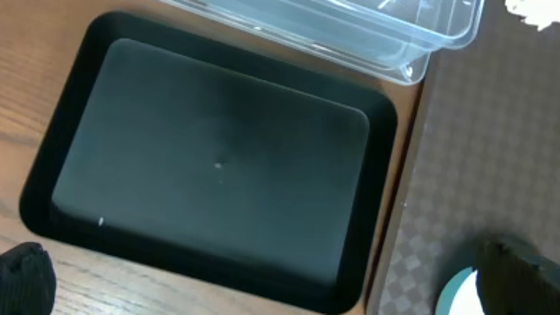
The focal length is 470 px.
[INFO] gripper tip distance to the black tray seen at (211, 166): 31 centimeters
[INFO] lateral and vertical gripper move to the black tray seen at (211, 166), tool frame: 4 centimeters to the left, then 15 centimeters down
